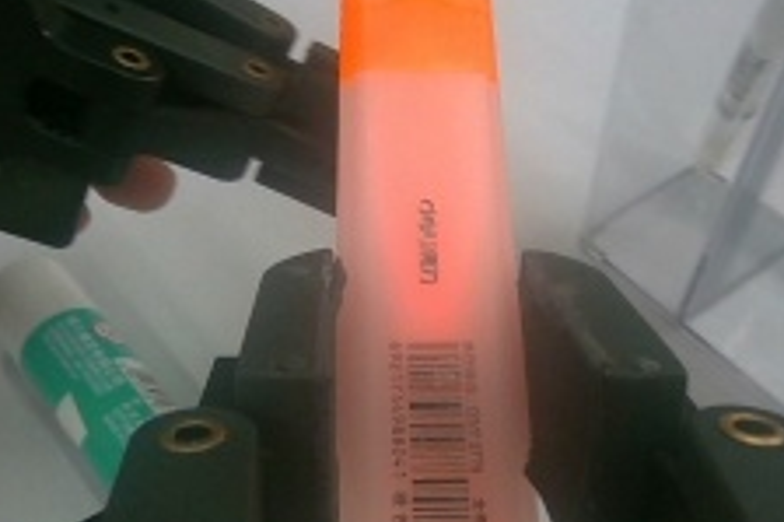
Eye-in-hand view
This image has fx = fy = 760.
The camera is 17.9 cm above the work surface.
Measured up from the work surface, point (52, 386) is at 2.0 cm.
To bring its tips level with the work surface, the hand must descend 8.3 cm.
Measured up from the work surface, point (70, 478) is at 0.0 cm.
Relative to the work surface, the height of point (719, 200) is 4.7 cm.
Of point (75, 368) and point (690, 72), point (75, 368) is lower.
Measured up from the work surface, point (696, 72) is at 7.4 cm.
